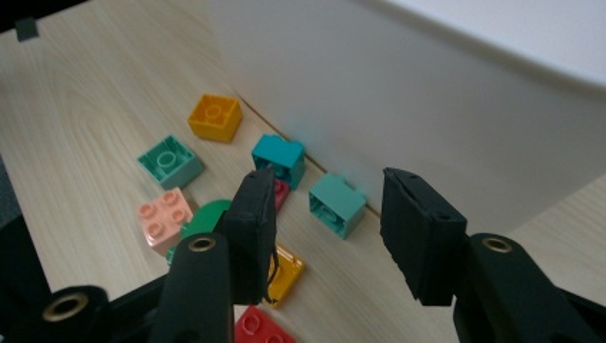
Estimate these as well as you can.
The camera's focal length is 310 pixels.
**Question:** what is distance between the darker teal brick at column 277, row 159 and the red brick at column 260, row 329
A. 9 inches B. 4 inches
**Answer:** B

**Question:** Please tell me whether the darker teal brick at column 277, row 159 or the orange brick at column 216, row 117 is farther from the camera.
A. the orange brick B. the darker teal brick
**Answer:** A

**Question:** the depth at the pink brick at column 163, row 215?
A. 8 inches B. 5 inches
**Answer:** A

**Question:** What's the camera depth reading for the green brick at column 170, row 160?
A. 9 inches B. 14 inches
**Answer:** A

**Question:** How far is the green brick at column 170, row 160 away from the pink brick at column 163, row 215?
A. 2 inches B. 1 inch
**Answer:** A

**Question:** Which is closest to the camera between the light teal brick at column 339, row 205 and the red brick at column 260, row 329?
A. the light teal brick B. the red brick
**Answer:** B

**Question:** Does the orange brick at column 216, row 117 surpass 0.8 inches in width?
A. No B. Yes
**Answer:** B

